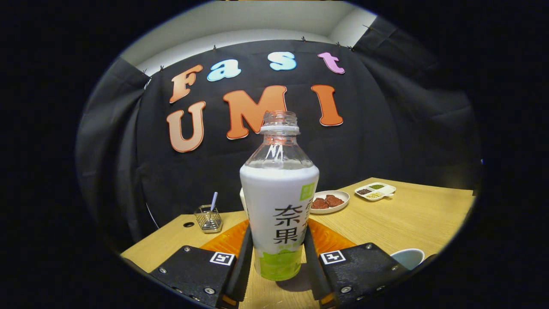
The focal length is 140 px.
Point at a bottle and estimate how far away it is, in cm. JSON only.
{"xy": [279, 172], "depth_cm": 8.4}
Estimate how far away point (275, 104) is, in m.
0.675
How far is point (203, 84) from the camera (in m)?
0.653
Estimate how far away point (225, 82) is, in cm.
66.2
